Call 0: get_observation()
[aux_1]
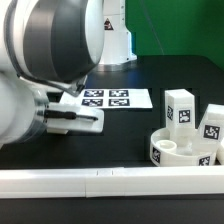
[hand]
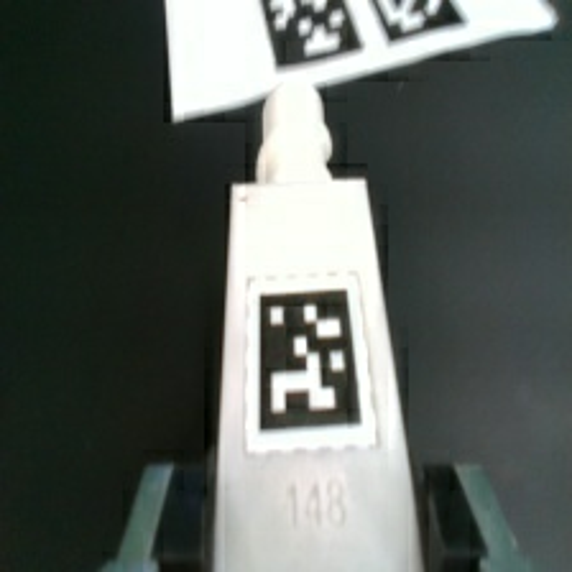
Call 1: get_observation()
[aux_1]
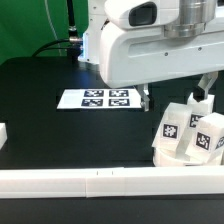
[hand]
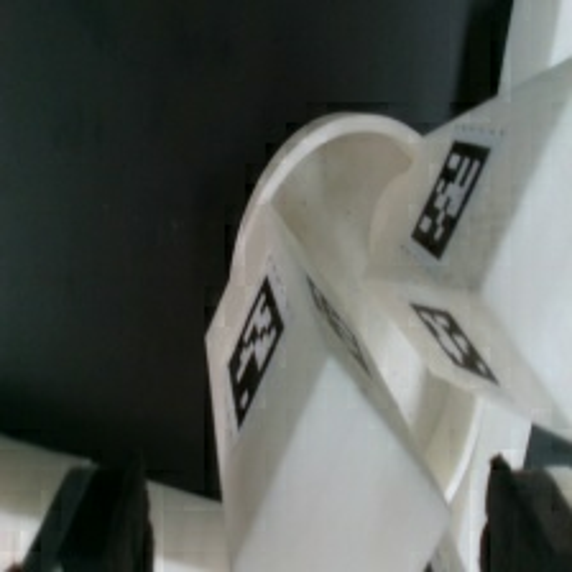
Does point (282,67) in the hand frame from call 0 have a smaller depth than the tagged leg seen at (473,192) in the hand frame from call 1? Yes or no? no
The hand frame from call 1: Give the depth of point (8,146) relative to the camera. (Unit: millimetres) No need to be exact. roughly 164 mm
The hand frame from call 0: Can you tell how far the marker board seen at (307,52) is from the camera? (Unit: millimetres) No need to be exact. roughly 216 mm
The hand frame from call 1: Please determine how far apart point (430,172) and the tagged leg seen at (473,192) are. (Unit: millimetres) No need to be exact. roughly 27 mm
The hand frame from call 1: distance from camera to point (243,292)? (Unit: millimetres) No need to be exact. roughly 130 mm
